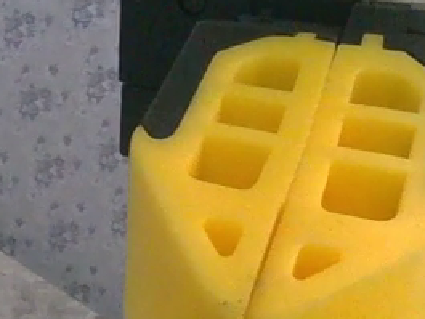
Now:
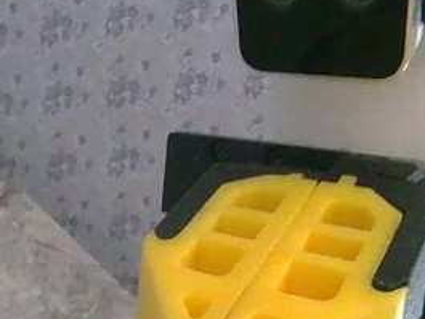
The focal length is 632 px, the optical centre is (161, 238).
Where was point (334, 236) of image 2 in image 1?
moved
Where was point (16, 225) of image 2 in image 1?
out of view
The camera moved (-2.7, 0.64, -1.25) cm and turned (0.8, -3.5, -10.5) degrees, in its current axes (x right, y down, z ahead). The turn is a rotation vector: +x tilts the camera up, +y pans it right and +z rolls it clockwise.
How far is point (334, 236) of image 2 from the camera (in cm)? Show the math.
Match in image 1: it moved, so can't triangulate
Depth by eye ≈ 12.0 cm
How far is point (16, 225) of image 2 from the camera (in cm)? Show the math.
Match in image 1: out of view, so can't triangulate
Depth by eye ≈ 72.6 cm
